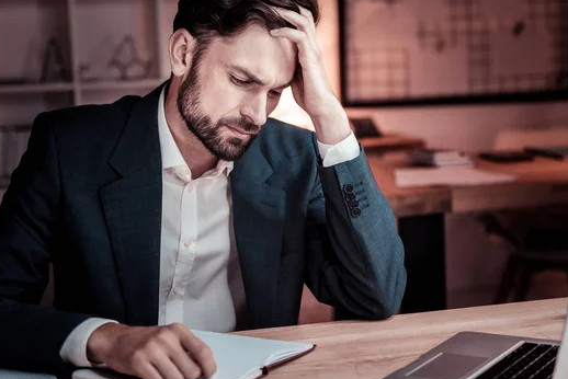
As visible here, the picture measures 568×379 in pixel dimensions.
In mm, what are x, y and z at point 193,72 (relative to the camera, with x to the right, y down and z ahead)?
(-180, -233, 1793)

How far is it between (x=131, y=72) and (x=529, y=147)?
2290 millimetres

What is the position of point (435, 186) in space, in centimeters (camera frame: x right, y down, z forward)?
(53, -1, 311)

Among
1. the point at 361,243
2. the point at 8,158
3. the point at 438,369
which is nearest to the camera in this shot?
the point at 438,369

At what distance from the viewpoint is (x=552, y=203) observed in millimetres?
3176

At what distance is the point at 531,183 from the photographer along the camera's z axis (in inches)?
124

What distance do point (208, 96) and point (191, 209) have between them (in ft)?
0.79

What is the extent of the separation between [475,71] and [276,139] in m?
3.86

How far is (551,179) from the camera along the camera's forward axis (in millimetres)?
3224

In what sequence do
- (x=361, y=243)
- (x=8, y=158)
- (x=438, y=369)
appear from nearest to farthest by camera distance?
(x=438, y=369) → (x=361, y=243) → (x=8, y=158)

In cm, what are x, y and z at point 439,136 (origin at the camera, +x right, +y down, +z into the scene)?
(95, -32, 549)

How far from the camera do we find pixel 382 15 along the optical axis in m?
5.35

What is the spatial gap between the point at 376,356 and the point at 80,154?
732 mm

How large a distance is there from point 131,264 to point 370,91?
12.6ft

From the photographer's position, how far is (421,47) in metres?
5.42

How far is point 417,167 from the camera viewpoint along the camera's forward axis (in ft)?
11.9

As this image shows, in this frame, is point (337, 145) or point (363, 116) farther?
point (363, 116)

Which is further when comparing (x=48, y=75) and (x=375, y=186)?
(x=48, y=75)

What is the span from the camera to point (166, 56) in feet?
16.7

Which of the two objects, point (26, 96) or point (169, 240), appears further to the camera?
point (26, 96)

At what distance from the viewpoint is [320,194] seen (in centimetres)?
188

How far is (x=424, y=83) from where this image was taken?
215 inches

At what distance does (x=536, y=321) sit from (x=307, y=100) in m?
0.61
